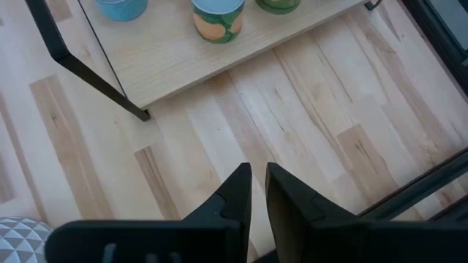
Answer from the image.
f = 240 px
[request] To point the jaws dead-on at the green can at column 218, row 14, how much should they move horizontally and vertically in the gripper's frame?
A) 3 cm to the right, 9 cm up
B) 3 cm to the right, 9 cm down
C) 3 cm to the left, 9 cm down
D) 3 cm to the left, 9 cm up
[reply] D
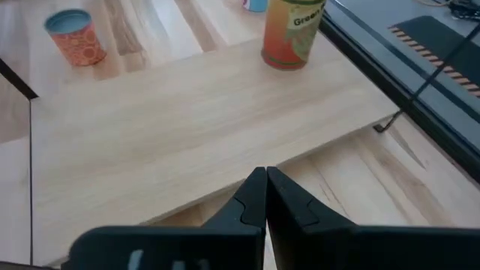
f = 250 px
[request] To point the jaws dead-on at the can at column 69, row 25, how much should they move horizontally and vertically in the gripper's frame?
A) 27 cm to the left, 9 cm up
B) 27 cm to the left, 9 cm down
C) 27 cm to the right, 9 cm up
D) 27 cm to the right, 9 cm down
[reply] A
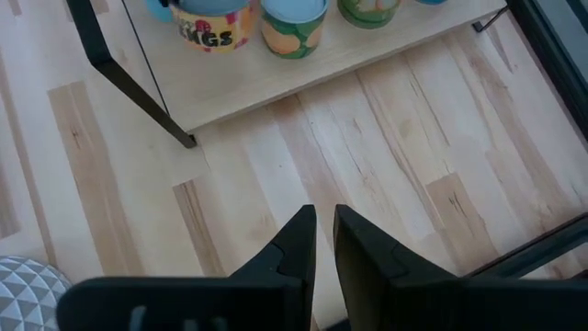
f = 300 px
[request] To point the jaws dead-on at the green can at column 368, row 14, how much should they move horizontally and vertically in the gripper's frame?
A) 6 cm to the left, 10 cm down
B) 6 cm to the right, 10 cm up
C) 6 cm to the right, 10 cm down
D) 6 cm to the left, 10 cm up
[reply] B
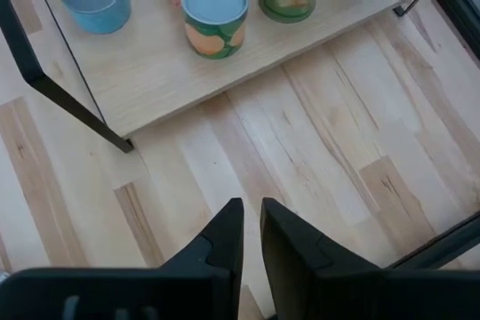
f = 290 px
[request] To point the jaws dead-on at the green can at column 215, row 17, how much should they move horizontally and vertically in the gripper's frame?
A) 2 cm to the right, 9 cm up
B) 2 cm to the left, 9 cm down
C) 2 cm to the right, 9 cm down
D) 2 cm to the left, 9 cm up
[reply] D
